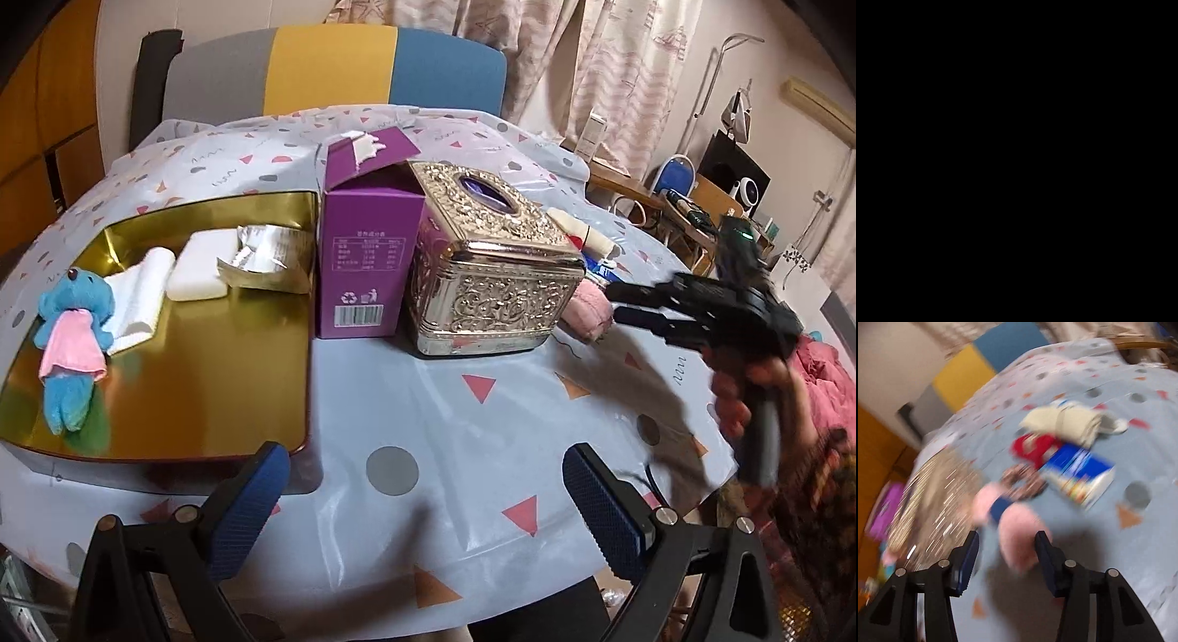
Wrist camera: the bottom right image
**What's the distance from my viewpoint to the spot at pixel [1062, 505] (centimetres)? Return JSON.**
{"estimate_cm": 16.3}

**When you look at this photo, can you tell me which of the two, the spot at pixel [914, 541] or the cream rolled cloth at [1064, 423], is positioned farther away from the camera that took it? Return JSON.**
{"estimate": "cream rolled cloth at [1064, 423]"}

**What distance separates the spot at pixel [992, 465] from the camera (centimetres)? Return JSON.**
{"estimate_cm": 28.9}

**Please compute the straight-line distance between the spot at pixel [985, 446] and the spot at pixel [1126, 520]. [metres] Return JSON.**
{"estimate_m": 0.321}

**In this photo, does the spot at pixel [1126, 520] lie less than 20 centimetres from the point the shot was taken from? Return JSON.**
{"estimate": true}

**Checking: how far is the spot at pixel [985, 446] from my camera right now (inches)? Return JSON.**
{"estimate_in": 13.8}

